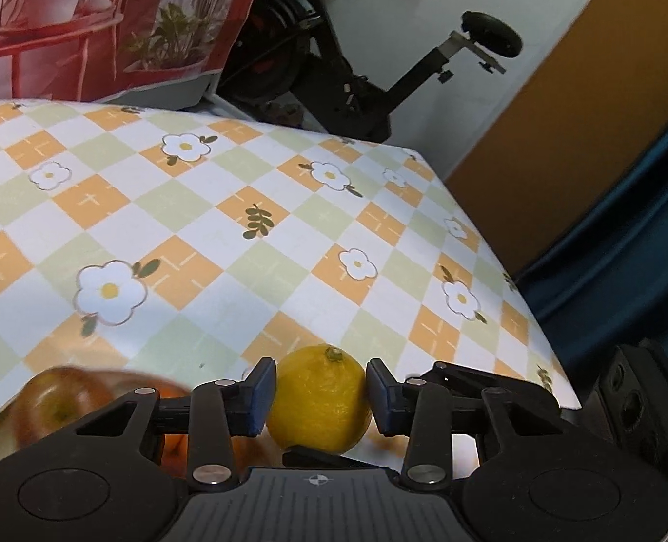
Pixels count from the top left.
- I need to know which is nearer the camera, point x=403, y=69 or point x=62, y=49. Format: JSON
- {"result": "point x=62, y=49"}
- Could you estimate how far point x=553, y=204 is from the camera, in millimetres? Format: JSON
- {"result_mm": 765}
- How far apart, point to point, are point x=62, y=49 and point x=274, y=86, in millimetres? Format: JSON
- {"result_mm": 807}
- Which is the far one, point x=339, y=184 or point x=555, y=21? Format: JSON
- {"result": "point x=555, y=21"}
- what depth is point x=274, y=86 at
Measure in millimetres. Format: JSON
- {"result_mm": 1215}
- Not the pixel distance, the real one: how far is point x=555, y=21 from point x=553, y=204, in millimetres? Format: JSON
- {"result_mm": 794}
